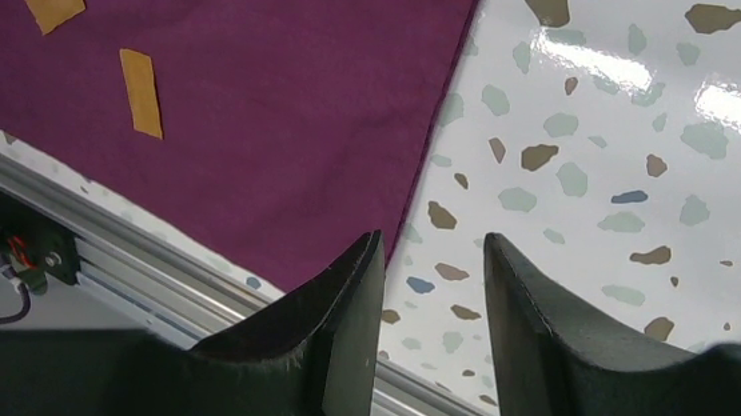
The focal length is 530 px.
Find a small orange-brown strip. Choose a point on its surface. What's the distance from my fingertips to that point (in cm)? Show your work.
Where the fingertips would meet: at (432, 244), depth ≈ 14.9 cm
Small orange-brown strip: at (138, 67), depth ≈ 32.3 cm
Ahead = object depth - fingertip depth = 32.3 - 14.9 = 17.4 cm
Right of the fingertips ≈ -18.4 cm
Down from the fingertips ≈ -8.9 cm
Distance = sqrt(ahead^2 + right^2 + down^2) = sqrt(17.4^2 + (-18.4)^2 + (-8.9)^2) = 26.8 cm
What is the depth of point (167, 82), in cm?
31.9
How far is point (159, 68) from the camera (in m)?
0.32
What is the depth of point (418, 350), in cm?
35.6
